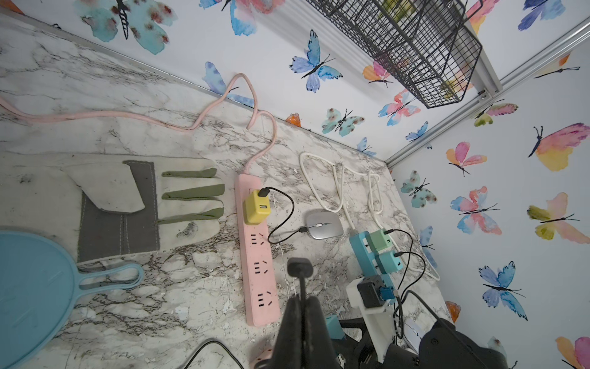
<question>Quick check: width of the yellow charger at (256,207)? Give it in cm. Format: JSON</question>
<answer>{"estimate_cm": 4.5}</answer>
<question>Camera distance of the silver wireless mouse at (323,225)? Give it in cm. Format: JSON</question>
<answer>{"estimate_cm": 45.6}</answer>
<question>Estimate the distance that separates the silver wireless mouse at (323,225) and the teal power strip at (359,249). Give it in cm. Format: JSON</question>
<answer>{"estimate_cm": 11.9}</answer>
